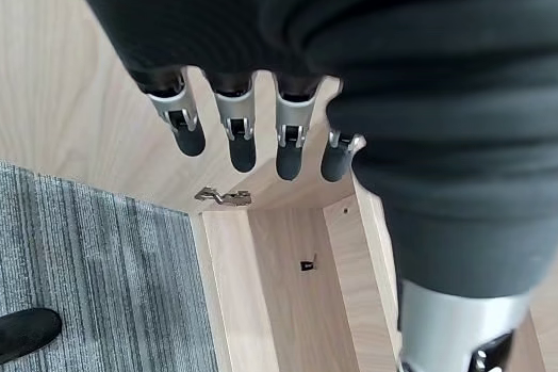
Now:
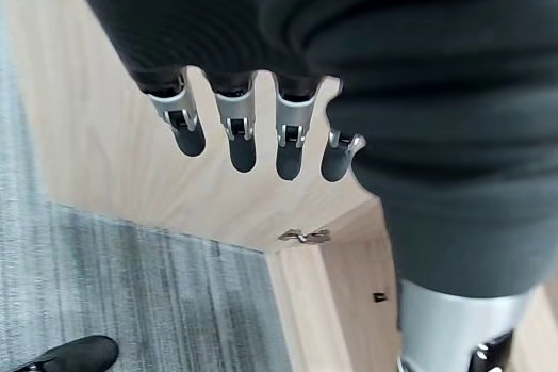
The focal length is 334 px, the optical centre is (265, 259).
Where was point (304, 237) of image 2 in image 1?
[220, 197]
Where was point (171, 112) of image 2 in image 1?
on the gripper
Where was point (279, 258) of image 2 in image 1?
[201, 220]
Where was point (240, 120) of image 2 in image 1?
on the gripper
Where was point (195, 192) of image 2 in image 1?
[82, 135]
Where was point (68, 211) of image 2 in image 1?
out of view
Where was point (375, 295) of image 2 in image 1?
[303, 264]
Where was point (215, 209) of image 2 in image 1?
[113, 158]
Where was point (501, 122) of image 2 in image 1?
on the gripper
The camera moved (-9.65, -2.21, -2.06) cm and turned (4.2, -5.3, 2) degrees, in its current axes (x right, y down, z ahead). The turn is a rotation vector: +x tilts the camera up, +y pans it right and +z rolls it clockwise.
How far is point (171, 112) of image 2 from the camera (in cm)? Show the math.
Same point in image 1: it moves with the camera, so can't triangulate
Estimated depth ~ 13.9 cm
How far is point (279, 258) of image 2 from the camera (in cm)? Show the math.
Same point in image 1: (201, 220)
Lens distortion: small
With the camera's turn undone = (201, 220) rotated by (-4.2, 5.3, -2) degrees = (232, 247)
Parallax in x = 232 - 279 = -47 px
Pixels from centre = 232 - 265 = -33 px
Depth = (focal length * move right - pixels from centre * move ahead) / parallax = (334 * (-9.65) - (-33) * (-2.06)) / (-47) = (-3223.1 - 67.98) / (-47) = -3291.08 / (-47) = 70.0 cm
